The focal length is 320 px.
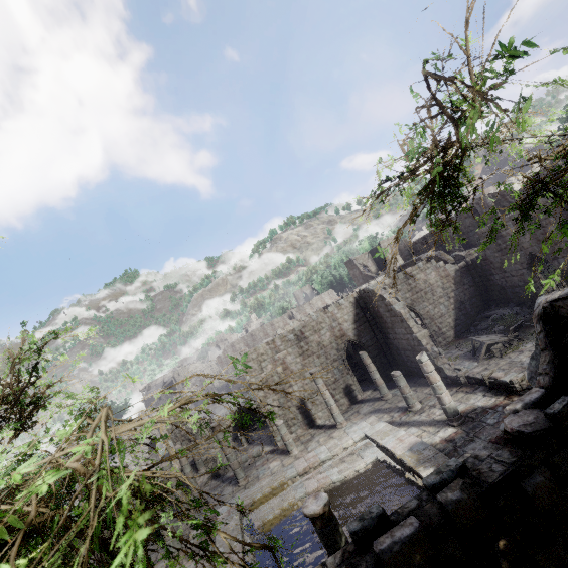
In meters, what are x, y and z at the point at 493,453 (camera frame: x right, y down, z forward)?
(3.00, 2.44, 4.68)

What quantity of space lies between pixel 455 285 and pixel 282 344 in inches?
583

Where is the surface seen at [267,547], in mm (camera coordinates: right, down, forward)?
(-113, 1749, 2102)

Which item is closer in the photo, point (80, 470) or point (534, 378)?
point (80, 470)

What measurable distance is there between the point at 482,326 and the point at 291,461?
54.3 feet

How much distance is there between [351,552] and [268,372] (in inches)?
755

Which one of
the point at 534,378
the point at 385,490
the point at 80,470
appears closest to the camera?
the point at 80,470

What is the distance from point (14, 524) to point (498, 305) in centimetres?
2957

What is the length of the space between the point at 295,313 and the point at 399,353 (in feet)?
168

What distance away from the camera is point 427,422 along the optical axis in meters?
15.7

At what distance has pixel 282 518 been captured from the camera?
569 inches

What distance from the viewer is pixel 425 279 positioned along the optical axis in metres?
26.1

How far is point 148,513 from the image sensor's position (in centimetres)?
65

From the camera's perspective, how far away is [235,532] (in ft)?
46.5

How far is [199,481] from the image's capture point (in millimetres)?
23425

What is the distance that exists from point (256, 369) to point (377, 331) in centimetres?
945

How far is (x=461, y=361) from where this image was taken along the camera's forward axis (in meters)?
21.1

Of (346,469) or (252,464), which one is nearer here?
(346,469)

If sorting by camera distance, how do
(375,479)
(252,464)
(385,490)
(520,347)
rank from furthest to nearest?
(252,464) → (520,347) → (375,479) → (385,490)

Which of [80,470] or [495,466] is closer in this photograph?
[80,470]

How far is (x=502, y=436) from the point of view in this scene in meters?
4.95

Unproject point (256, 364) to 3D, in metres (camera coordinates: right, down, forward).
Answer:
(-2.00, 5.72, 22.68)

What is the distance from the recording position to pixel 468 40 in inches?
88.5
